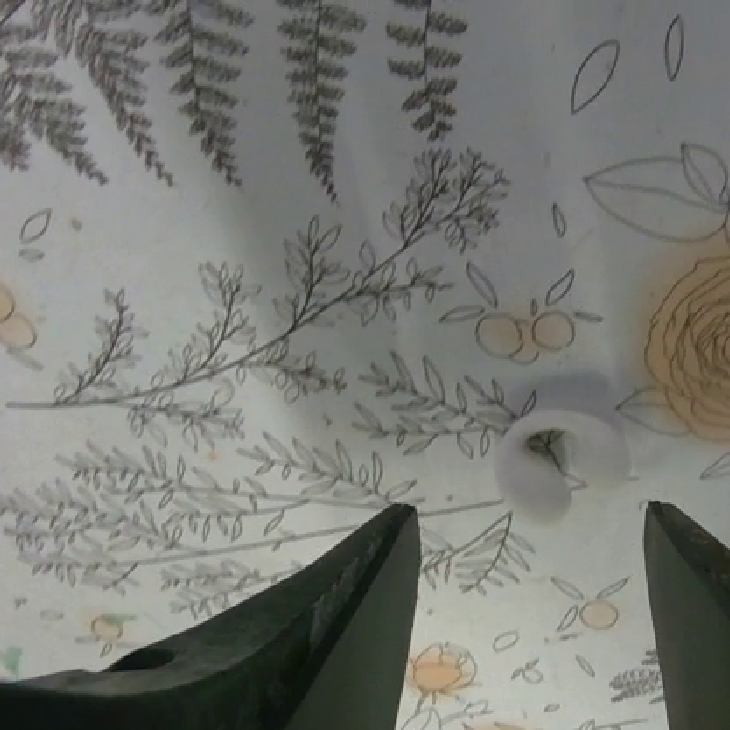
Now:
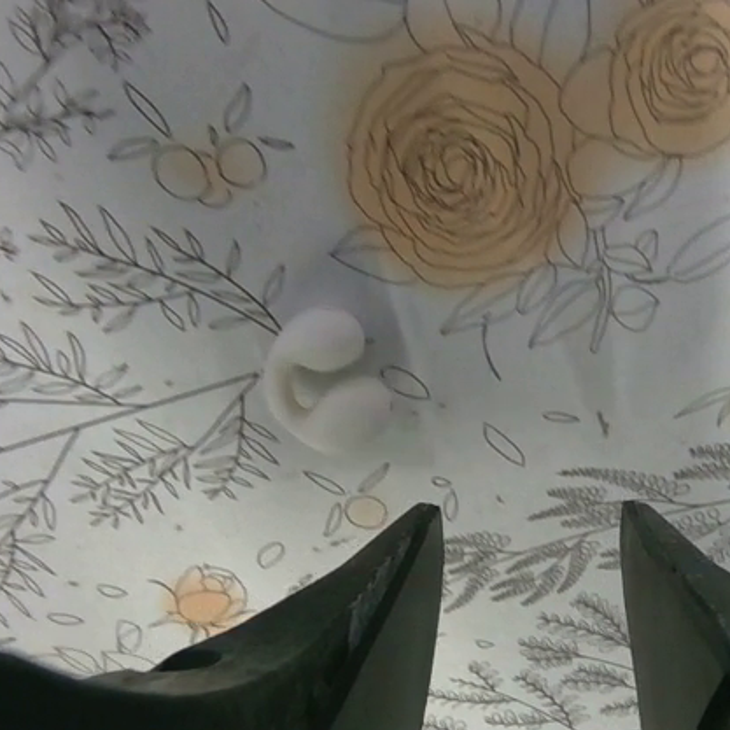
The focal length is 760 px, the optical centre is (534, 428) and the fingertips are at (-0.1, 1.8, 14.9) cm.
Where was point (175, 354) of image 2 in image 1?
[460, 476]
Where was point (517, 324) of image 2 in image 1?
out of view
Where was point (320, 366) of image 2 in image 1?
[584, 494]
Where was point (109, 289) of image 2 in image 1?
[416, 421]
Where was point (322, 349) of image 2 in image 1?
[590, 480]
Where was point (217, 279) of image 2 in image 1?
[511, 420]
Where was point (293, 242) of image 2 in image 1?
[584, 395]
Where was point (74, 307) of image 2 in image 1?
[382, 432]
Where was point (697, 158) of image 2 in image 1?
out of view
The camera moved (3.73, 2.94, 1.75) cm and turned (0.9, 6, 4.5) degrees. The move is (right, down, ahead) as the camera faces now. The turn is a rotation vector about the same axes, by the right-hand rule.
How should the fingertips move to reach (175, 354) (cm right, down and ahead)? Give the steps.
In image 1: (460, 476)
Lens distortion: small
Without the rotation = (460, 476) rotated by (-0.9, -6, -4.5) degrees = (383, 498)
Parallax in x = 383 - 175 = 208 px
Pixels from centre = 383 - 534 = -151 px
Depth = (focal length * move right - pixels from centre * move ahead) / parallax = (760 * 3.73 - (-151) * 1.75) / 208 = (2834.8 - (-264.25)) / 208 = 3099.05 / 208 = 14.9 cm
Right of the camera = (x - centre x) * depth / focal length = (175 - 534) * 14.9 / 760 = -7.0 cm
Down from the camera = (y - centre y) * depth / focal length = (354 - 428) * 14.9 / 760 = -1.5 cm
From the fingertips = (right, down, depth) - fingertips = (-7.0, -1.5, 14.9) - (-0.1, 1.8, 14.9) = (-6.9, -3.3, 0.0) cm
Would the fingertips close on that exact spot? no
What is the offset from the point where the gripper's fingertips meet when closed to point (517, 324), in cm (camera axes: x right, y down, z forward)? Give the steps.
In image 1: out of view, so can't triangulate
Estimated depth: about 14.7 cm
Right of the camera = (x - centre x) * depth / focal length = (517 - 534) * 14.7 / 760 = -0.3 cm
Down from the camera = (y - centre y) * depth / focal length = (324 - 428) * 14.7 / 760 = -2.0 cm
From the fingertips = (right, down, depth) - fingertips = (-0.3, -2.0, 14.7) - (-0.1, 1.8, 14.9) = (-0.2, -3.8, -0.2) cm
Would the fingertips close on that exact spot? no
